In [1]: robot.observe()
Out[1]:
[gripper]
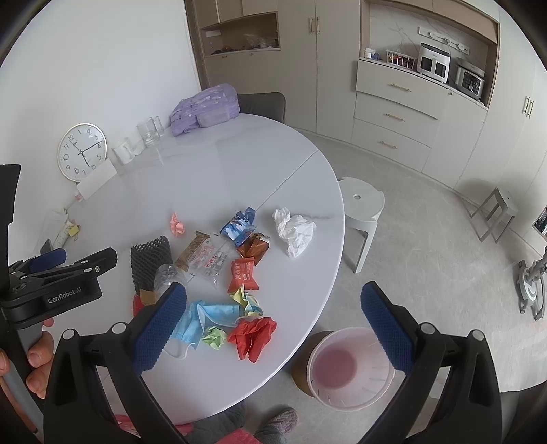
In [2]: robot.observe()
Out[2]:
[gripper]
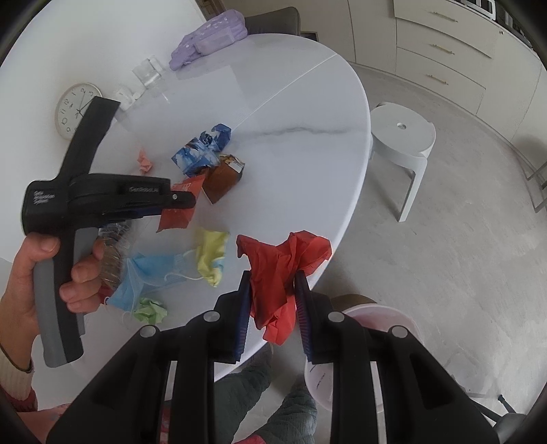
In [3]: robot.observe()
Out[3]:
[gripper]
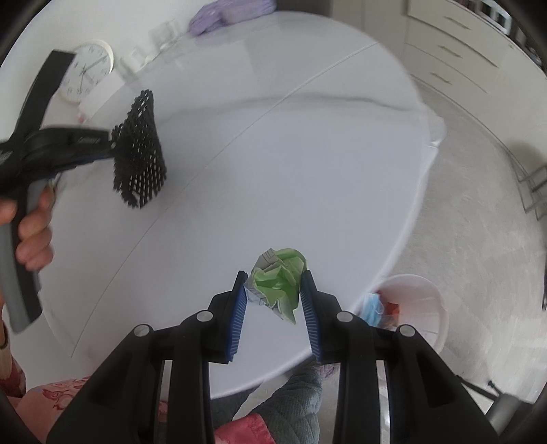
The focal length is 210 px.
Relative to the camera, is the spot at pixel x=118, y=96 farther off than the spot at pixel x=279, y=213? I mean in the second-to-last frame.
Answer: Yes
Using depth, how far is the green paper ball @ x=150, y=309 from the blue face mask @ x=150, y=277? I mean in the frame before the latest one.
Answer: 1.6 inches
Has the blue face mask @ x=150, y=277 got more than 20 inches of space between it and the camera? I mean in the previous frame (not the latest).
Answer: No
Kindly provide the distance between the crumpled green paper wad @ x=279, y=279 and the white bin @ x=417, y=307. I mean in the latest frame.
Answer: 20.3 inches
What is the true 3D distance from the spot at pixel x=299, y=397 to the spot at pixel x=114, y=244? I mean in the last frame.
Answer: 25.0 inches
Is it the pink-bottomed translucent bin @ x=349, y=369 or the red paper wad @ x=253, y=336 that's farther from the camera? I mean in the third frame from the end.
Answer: The pink-bottomed translucent bin
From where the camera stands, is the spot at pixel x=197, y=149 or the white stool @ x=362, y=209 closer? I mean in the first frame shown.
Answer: The spot at pixel x=197, y=149
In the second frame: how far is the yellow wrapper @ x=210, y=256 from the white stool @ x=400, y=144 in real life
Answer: 26.9 inches
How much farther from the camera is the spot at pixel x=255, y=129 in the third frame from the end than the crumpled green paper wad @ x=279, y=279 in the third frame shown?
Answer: 25.7 inches
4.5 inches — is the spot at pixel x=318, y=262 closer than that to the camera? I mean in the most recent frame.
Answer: No
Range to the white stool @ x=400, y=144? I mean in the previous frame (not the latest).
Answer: 22.6 inches
